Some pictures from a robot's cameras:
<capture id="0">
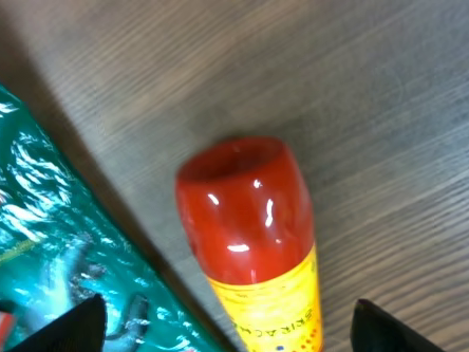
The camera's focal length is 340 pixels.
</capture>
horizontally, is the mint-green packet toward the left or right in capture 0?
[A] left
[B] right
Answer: A
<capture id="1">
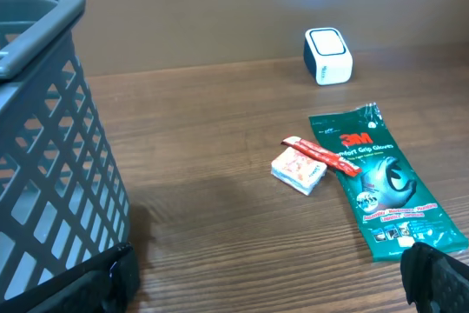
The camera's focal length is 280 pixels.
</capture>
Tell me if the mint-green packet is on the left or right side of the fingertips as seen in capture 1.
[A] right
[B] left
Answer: A
